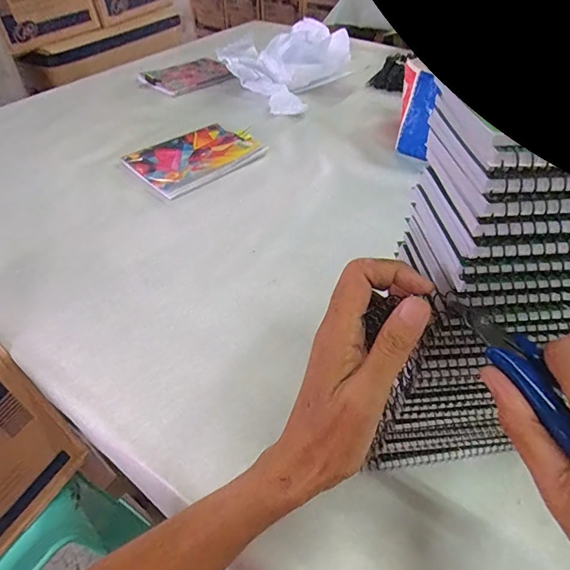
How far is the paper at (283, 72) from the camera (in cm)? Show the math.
Opposite edges: (228, 70), (347, 31)
Actual size ≈ 26.9 cm
Apparent size = √((347 - 228)² + (70 - 31)²) = 125 px
Focal length ≈ 420 px
Distance = focal length × actual size / apparent size = 420 × 26.9 / 125 = 90.4 cm
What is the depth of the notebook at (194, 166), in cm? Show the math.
Opposite edges: (143, 180), (257, 140)
Actual size ≈ 20.7 cm
Apparent size = √((257 - 143)² + (180 - 140)²) = 121 px
Distance = focal length × actual size / apparent size = 420 × 20.7 / 121 = 71.9 cm
